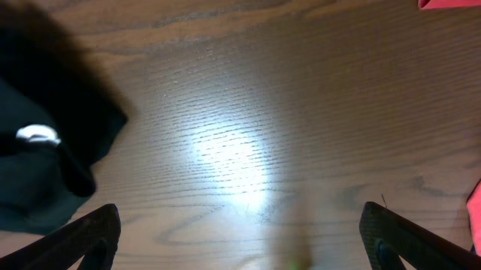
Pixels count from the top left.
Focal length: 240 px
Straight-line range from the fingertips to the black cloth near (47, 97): 9.0 inches.
